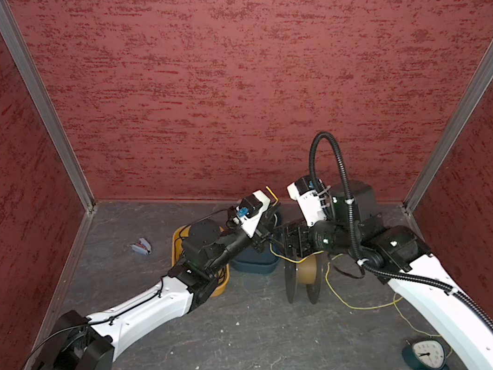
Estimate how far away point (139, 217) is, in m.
1.206
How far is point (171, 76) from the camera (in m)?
0.902
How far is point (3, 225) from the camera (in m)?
0.819
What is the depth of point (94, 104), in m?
0.982
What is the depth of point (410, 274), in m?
0.474
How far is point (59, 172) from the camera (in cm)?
109.3
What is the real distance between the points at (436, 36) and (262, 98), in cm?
44.8
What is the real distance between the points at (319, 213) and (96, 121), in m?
0.761
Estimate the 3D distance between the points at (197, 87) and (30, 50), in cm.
43.0
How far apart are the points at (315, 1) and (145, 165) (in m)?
0.686
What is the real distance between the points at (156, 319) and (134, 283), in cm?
51.9
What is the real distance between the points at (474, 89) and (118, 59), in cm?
95.0
